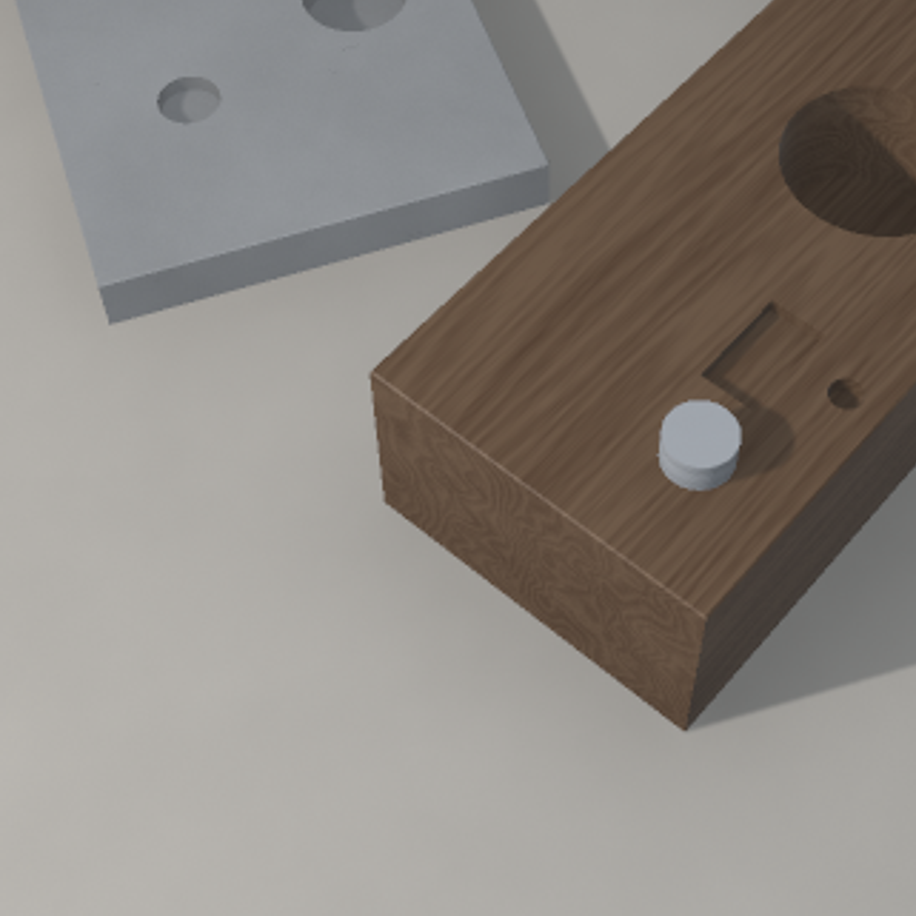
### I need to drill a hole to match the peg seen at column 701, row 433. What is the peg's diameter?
0.6 inches

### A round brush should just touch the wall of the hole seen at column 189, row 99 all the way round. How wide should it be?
0.7 inches

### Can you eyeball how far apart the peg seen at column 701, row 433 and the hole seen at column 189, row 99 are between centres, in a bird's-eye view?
7.2 inches

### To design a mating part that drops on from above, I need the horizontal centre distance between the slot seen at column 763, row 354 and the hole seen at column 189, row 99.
6.9 inches

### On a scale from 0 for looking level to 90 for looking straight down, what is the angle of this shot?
59 degrees

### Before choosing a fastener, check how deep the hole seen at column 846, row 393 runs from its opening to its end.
0.2 inches

